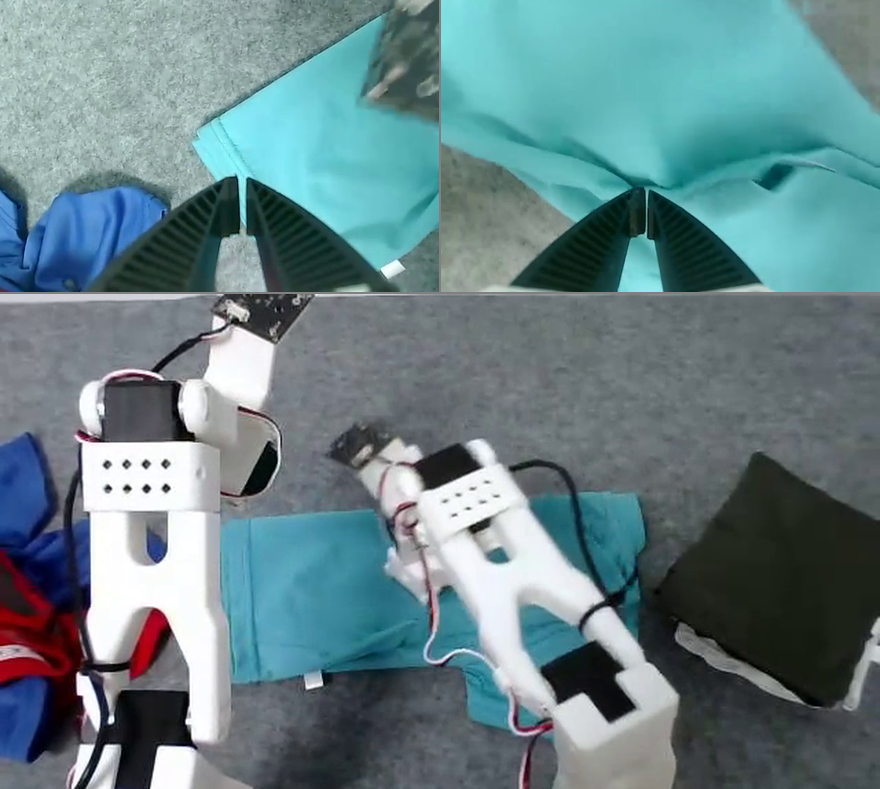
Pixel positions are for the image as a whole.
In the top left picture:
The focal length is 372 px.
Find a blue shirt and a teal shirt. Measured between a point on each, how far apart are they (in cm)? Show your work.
Blue shirt: pixel (81, 241), depth ≈ 28.2 cm
Teal shirt: pixel (328, 148), depth ≈ 25.4 cm
Offset in the image plane ≈ 19.5 cm
Depth offset = 28.2 − 25.4 = 2.8 cm
Distance = √(offset in the image plane² + depth offset²) = √(19.5² + 2.8²) = 19.7 cm
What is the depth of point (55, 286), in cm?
27.7
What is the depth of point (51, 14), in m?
0.284
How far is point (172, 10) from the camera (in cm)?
27.0
